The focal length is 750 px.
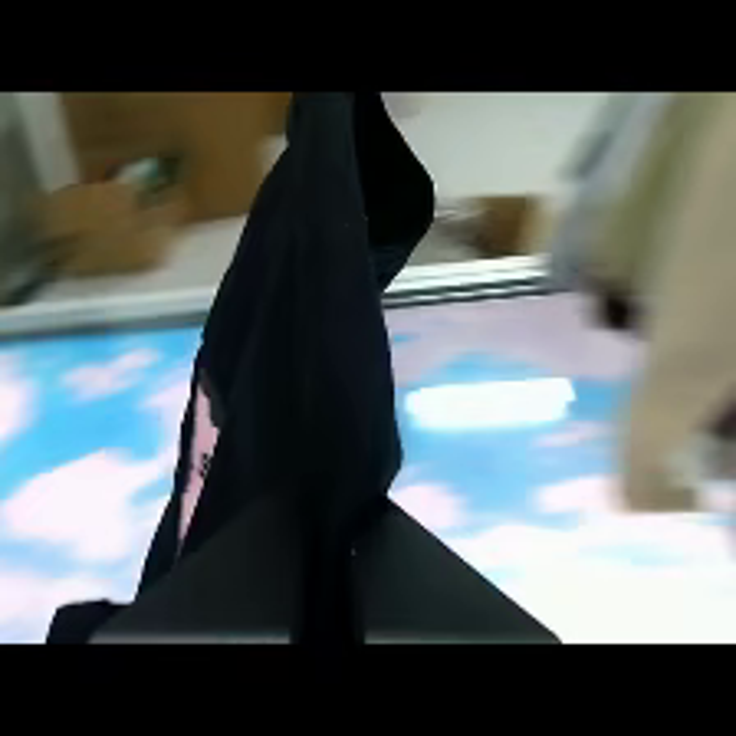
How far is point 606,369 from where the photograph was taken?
0.909m

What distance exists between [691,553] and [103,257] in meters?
1.059

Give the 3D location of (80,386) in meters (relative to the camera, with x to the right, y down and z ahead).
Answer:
(-0.340, -0.031, 1.072)

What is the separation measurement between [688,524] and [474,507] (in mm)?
197

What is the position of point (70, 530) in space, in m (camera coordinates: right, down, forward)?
(-0.279, 0.138, 0.845)

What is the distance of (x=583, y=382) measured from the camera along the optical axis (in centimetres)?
89.8

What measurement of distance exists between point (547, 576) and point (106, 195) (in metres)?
0.986

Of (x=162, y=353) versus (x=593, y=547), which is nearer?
(x=593, y=547)

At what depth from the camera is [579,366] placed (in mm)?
924

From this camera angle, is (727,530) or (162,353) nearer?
(727,530)

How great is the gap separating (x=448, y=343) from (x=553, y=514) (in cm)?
33.1

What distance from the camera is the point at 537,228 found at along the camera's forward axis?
3.908 feet

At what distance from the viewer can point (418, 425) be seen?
88.5 centimetres

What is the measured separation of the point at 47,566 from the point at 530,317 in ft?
2.247

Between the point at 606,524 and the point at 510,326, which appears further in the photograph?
the point at 510,326

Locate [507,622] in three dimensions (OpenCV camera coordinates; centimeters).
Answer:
(3.6, 4.1, 14.2)

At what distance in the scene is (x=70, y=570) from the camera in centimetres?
79.9

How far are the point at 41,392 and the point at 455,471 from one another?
611 millimetres

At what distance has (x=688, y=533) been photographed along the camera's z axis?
0.699 metres

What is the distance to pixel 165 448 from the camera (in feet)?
3.056

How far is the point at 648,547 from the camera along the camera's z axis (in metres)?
0.694
